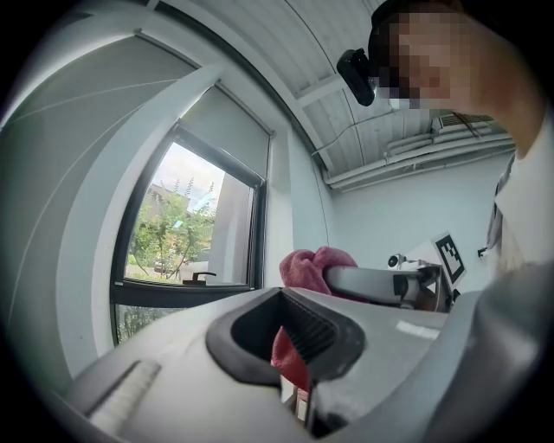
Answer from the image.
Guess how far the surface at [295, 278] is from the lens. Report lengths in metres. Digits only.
0.118
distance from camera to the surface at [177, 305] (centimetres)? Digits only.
42.4
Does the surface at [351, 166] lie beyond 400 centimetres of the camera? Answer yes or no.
No
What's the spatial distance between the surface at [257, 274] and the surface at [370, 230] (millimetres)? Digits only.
1804
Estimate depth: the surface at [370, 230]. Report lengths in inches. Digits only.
68.1
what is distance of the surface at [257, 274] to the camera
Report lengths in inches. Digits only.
31.7
